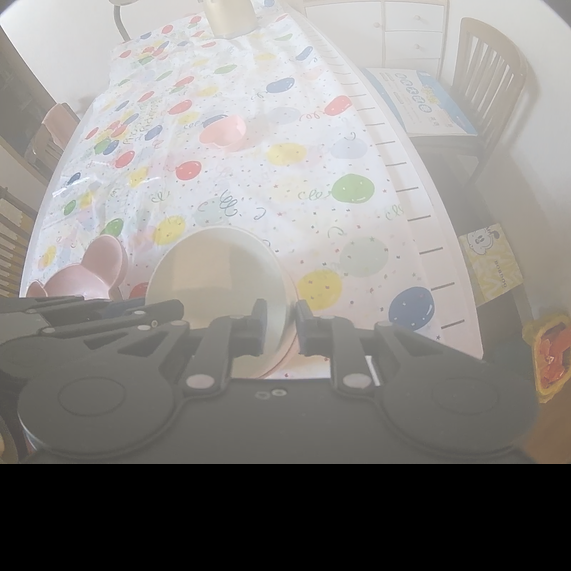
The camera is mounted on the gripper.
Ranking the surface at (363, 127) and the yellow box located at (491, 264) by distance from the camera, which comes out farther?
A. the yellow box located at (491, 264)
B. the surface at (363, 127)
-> A
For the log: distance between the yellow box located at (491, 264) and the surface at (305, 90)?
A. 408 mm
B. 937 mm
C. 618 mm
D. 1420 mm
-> B
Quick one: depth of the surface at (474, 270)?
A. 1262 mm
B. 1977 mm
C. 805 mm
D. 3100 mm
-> C
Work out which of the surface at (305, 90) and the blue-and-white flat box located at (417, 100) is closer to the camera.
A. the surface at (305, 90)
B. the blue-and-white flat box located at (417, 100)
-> A
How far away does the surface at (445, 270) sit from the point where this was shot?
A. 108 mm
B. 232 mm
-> B
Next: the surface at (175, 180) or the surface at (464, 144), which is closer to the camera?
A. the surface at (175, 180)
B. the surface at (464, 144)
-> A
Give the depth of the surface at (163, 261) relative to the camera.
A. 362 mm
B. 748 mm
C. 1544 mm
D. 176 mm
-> D
